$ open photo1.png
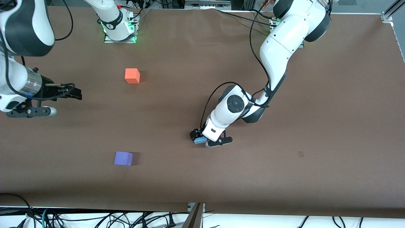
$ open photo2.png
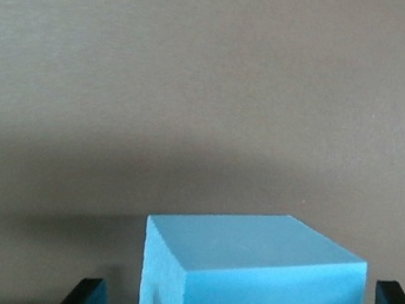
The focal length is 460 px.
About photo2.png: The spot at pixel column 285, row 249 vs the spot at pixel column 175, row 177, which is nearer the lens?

The spot at pixel column 285, row 249.

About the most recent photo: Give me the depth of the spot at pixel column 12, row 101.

Approx. 0.16 meters.

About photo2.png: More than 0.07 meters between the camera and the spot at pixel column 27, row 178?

Yes.

